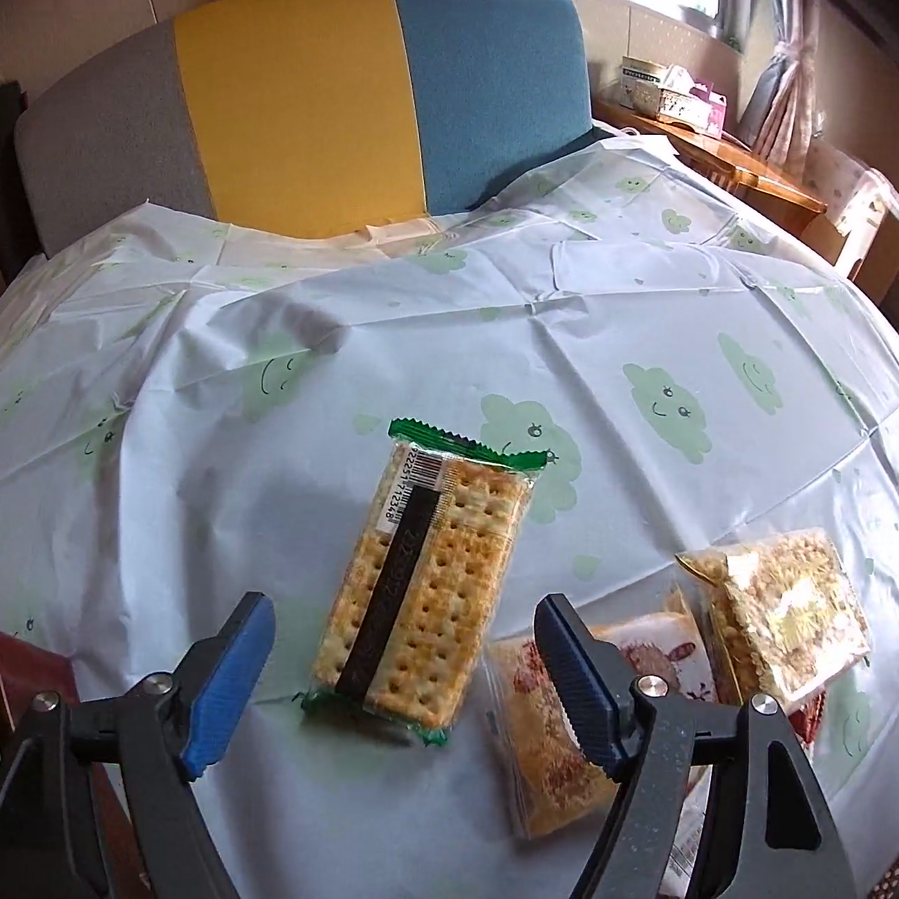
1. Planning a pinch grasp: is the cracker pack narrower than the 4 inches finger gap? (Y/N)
Y
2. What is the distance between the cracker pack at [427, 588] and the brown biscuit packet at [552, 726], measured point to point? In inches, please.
2.5 inches
